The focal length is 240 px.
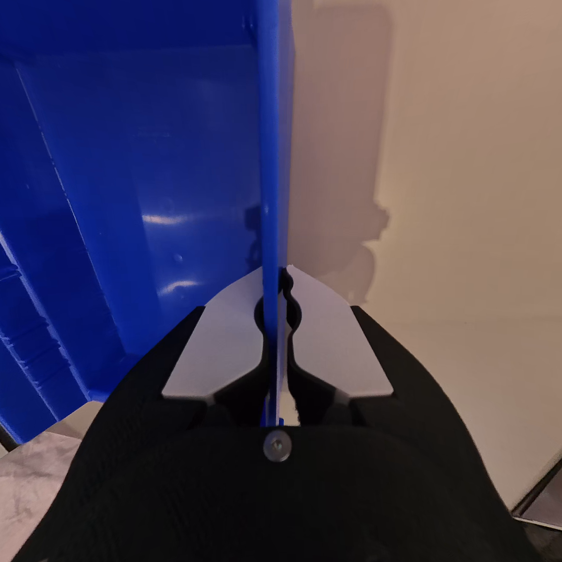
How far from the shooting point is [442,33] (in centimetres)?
11.4

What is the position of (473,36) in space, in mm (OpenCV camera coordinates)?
(92, -117, 113)

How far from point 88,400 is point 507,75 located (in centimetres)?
38.6

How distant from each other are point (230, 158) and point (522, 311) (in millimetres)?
227

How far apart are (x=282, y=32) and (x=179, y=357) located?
97 millimetres

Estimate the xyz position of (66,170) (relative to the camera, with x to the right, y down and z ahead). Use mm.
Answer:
(-164, -85, 180)

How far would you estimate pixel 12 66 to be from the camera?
15.2 cm

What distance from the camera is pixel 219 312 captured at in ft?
0.305

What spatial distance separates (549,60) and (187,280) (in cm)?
25.1

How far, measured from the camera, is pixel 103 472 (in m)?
0.049

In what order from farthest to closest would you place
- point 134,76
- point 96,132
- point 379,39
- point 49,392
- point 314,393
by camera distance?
1. point 49,392
2. point 96,132
3. point 134,76
4. point 379,39
5. point 314,393

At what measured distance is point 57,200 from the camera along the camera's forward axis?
185mm

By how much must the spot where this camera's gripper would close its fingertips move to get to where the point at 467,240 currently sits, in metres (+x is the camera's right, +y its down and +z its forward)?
(0.122, -0.020, 0.008)

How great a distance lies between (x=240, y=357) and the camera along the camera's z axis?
0.075 m

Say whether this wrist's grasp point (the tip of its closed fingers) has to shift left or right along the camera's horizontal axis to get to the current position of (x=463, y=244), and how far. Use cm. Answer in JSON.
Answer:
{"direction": "right", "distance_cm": 12.1}

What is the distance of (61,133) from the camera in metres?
0.168

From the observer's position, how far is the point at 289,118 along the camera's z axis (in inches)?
5.24

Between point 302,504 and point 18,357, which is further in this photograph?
point 18,357

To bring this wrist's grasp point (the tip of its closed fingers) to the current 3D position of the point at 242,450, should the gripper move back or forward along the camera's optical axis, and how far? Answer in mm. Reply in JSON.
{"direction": "back", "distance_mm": 96}

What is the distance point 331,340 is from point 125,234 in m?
0.196

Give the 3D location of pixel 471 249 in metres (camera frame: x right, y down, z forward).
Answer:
(0.125, -0.021, 0.155)

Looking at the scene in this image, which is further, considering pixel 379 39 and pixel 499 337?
pixel 499 337

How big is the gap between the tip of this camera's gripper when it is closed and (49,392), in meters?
0.225

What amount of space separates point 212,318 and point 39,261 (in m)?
0.184

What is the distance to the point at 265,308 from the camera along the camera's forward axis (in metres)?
0.094

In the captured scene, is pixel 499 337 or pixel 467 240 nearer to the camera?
pixel 467 240

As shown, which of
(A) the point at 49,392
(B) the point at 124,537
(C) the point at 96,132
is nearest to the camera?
(B) the point at 124,537
